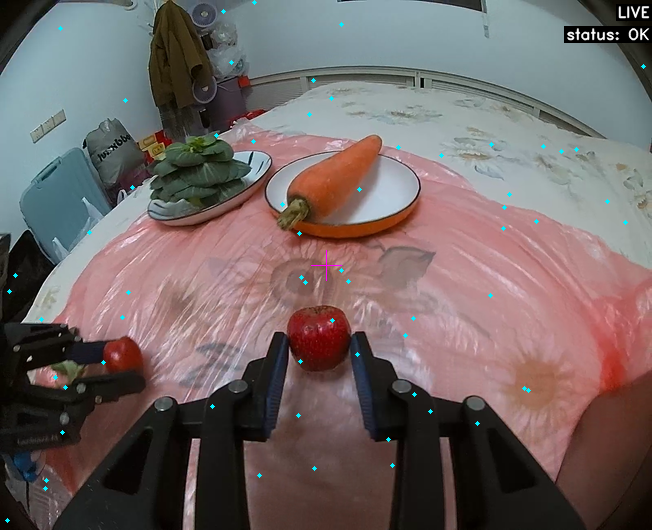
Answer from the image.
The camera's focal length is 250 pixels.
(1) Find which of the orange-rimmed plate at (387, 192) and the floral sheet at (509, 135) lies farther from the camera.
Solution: floral sheet
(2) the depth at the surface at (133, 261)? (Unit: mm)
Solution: 232
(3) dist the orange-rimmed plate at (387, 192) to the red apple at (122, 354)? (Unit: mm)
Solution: 284
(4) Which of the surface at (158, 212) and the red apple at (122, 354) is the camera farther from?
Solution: surface at (158, 212)
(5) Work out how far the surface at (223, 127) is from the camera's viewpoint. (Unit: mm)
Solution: 1571
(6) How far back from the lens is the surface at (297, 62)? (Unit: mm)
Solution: 1310
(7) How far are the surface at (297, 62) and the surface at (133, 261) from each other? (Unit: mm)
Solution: 1842
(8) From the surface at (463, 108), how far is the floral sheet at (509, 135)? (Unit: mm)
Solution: 231
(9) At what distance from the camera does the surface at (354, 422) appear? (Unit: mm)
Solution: 123
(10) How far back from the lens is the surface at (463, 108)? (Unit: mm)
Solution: 572
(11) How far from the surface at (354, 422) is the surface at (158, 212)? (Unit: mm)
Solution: 329
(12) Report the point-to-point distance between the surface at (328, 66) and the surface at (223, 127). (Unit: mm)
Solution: 898
